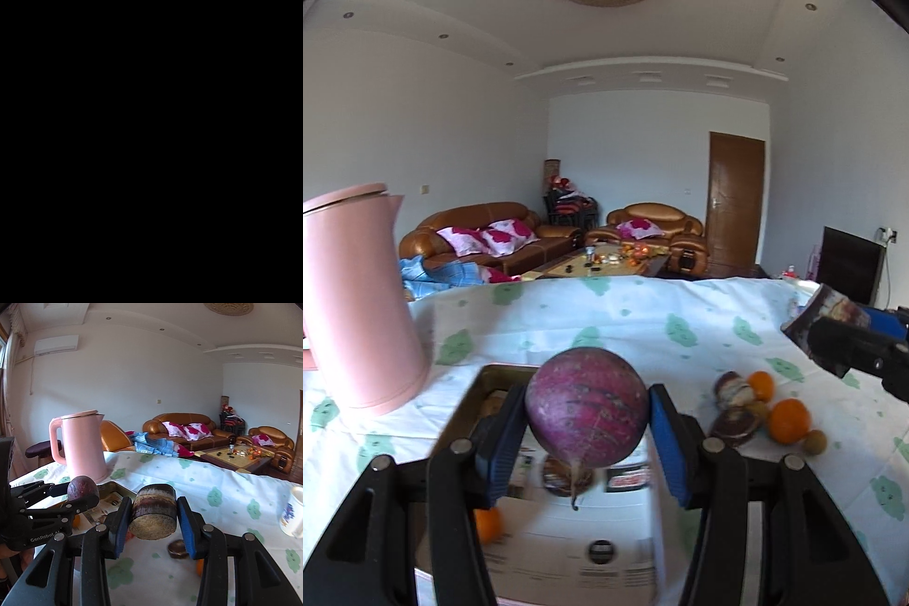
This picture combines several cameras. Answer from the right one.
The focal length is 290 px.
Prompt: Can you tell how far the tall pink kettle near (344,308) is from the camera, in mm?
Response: 191

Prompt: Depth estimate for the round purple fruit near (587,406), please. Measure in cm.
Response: 9.2

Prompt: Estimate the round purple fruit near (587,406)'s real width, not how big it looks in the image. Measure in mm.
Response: 45

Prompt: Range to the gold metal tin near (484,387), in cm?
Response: 25.8

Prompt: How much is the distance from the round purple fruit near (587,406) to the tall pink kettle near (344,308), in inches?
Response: 9.7

